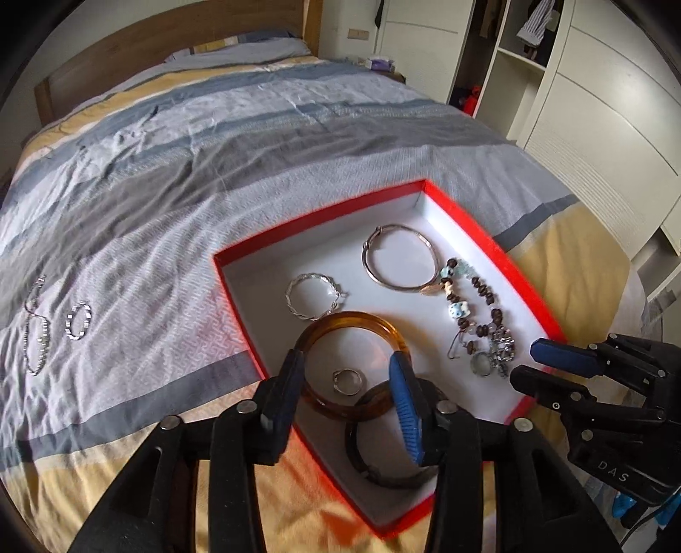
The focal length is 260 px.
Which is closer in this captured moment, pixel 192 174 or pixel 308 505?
pixel 308 505

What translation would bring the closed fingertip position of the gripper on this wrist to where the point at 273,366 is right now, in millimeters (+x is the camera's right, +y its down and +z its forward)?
(-48, 15, 32)

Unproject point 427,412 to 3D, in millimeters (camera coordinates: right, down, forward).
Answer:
(26, 39, 74)

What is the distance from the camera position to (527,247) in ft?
0.838

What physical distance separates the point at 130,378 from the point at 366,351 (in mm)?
181

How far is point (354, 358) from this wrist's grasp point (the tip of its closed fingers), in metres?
0.045

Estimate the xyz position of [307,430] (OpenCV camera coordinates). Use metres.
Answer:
(-0.023, 0.086, 0.143)

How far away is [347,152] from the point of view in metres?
0.314

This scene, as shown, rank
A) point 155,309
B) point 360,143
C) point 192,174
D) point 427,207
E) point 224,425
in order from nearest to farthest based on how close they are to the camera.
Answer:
point 224,425, point 155,309, point 427,207, point 192,174, point 360,143

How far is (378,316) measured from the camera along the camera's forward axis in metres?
0.194

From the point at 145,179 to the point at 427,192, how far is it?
376 mm

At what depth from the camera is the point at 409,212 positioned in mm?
253

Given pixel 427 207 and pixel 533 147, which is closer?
pixel 427 207

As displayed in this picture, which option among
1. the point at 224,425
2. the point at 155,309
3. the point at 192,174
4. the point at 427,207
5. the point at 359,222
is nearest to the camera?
the point at 224,425

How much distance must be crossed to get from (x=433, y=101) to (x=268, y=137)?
0.522 m

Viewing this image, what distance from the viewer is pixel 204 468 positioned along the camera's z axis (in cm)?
12.1

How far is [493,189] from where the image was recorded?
313mm

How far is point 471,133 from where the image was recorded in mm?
450

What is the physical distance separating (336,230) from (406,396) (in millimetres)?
163

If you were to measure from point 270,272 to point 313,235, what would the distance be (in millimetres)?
45

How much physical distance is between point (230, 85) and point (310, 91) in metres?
0.311

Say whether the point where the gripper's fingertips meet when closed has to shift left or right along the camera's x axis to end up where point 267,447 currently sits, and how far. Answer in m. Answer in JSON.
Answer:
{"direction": "left", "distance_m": 0.023}

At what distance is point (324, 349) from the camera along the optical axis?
0.176m

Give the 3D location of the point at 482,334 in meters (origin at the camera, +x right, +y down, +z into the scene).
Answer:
(0.109, 0.036, 0.187)

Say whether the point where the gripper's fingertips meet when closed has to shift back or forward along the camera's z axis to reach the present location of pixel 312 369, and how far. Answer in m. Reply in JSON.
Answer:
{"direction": "forward", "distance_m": 0.036}

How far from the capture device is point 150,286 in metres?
0.183

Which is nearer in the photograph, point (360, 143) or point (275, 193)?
point (275, 193)
